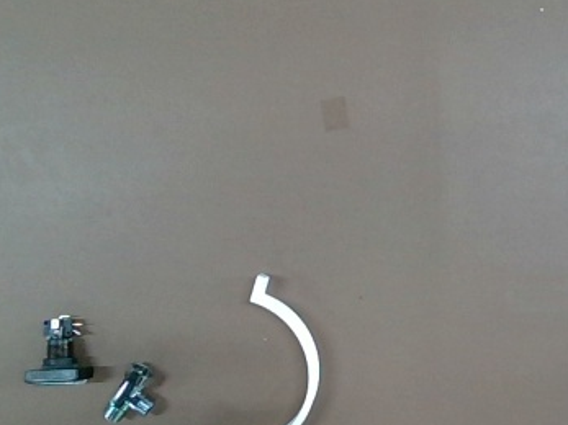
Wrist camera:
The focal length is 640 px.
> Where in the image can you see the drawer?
not in frame
> Report the depth value at the spot at pixel (287, 123). Answer in meters. Digits only.
0.608
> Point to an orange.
not in this picture
> The white curved strip: more than 0.44 meters from the lens or not?
yes
> In three-dimensional space, how far apart are the spot at pixel (41, 417) and the spot at pixel (166, 252) (meters)? Digits only.
0.206
